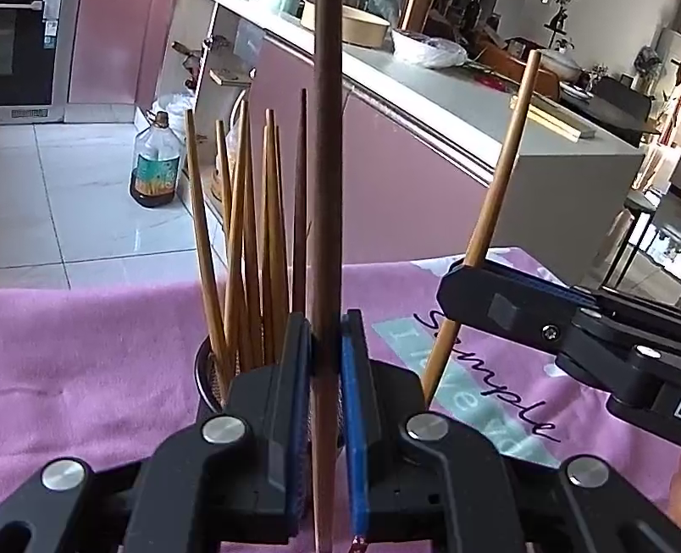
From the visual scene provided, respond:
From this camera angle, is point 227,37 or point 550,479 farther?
point 227,37

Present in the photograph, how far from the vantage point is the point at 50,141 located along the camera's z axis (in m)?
1.86

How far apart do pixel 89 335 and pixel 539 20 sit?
15.139 feet

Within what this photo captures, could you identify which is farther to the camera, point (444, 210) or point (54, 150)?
point (54, 150)

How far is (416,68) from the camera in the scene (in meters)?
1.04

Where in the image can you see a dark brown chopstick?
(328, 173)

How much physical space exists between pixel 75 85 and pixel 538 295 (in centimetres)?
230.2

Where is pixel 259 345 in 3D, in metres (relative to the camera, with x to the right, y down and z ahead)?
(-0.040, 0.035, 0.258)

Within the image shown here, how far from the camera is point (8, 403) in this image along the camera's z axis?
0.858ft

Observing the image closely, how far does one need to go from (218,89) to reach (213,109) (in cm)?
7.9

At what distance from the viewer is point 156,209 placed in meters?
1.72

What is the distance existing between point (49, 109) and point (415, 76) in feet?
5.71

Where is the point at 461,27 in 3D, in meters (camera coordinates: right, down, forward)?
(0.658, -1.300, 2.495)

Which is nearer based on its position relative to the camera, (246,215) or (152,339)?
(246,215)

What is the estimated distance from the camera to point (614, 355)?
4.75 inches

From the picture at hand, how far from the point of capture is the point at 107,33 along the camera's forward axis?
1.86m

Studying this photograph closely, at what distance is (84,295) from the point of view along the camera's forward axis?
0.34 meters

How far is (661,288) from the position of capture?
3026mm
